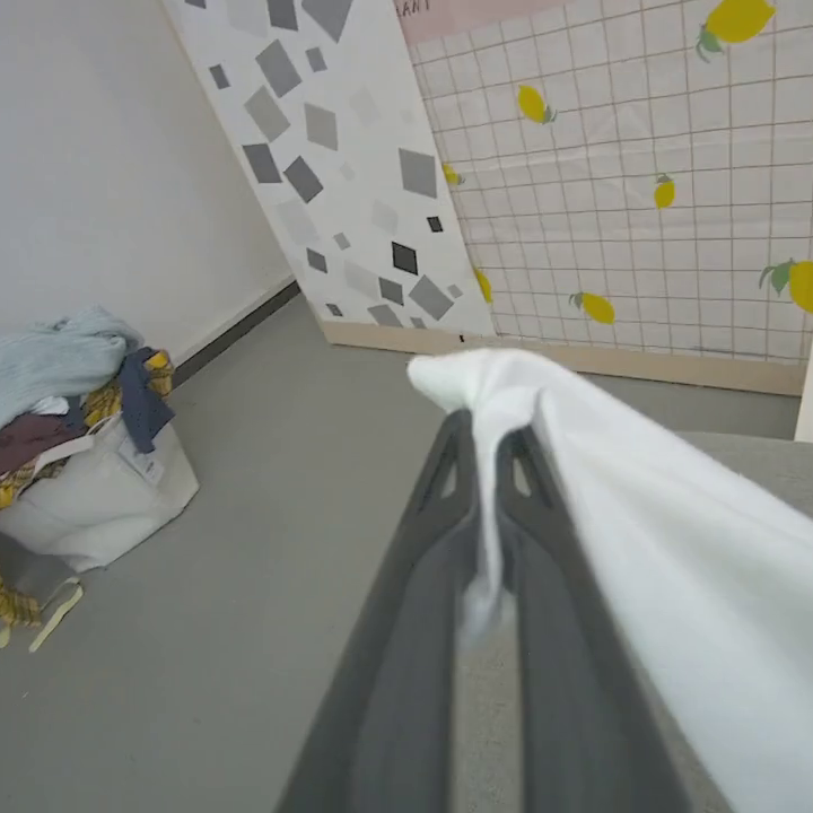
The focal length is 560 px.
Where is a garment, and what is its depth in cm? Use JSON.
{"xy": [145, 410], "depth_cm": 106.3}
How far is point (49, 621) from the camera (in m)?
1.00
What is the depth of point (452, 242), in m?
1.06
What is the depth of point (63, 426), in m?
0.94
